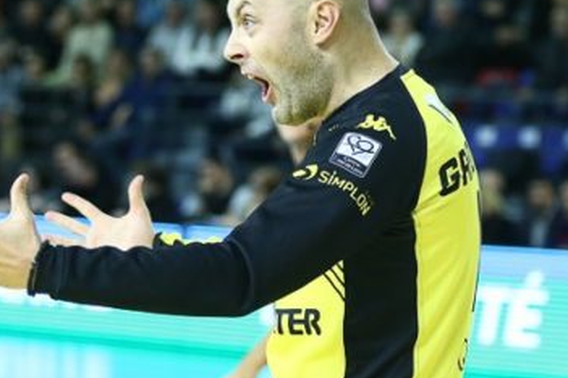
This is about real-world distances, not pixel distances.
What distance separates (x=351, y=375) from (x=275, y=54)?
611 mm

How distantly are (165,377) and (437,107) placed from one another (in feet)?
33.6

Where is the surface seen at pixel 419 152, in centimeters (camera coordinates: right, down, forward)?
(25, -7, 329)

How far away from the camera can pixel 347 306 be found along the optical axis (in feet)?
10.9

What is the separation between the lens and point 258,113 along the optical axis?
57.2 feet

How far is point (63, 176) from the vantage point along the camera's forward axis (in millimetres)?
17191

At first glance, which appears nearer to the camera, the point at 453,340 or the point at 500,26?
the point at 453,340

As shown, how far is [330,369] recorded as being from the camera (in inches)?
132

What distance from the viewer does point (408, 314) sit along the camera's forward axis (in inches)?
131

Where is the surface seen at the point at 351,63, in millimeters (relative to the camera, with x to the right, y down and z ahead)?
(128, -237, 3426)

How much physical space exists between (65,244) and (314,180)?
1.47ft

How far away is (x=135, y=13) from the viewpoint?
19.2m

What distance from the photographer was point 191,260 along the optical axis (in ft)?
9.89

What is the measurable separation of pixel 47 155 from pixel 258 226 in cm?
1587

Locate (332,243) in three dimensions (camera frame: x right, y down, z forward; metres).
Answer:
(0.08, 0.09, 3.11)

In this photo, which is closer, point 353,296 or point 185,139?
point 353,296

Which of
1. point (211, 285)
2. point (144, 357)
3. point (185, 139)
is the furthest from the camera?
point (185, 139)

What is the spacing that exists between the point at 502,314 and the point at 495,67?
144 inches

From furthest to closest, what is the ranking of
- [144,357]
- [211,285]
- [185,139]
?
[185,139]
[144,357]
[211,285]

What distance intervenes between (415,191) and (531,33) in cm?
1363

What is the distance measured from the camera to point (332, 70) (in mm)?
3404

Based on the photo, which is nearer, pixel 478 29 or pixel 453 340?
pixel 453 340

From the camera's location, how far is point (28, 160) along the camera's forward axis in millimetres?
18702
